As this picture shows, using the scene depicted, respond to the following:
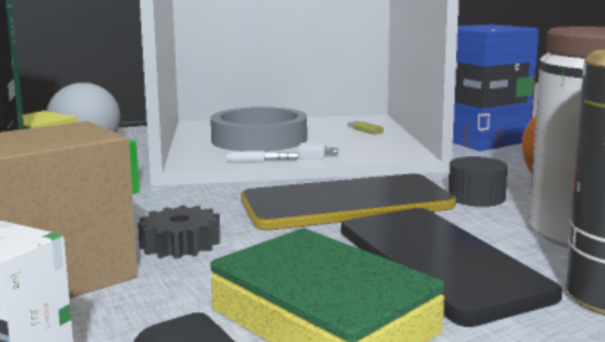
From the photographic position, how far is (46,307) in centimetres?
27.4

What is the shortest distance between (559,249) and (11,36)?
1.470 feet

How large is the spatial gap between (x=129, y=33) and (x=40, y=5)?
0.12 meters

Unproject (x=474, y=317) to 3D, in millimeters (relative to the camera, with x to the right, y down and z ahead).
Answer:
(85, 73, 332)

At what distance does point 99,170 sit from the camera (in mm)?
370

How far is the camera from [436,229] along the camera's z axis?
0.44 meters

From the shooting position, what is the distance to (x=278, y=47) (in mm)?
747

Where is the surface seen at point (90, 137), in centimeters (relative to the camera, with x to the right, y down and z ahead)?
(-11.5, -1.9, 37.5)

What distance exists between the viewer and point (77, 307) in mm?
368

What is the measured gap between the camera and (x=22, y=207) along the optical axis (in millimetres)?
350

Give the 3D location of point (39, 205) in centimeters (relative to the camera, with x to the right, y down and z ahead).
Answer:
(-13.3, 1.7, 35.5)

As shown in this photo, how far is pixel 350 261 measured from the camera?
34.7 cm

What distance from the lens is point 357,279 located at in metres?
0.33

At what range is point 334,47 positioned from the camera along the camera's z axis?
29.69 inches
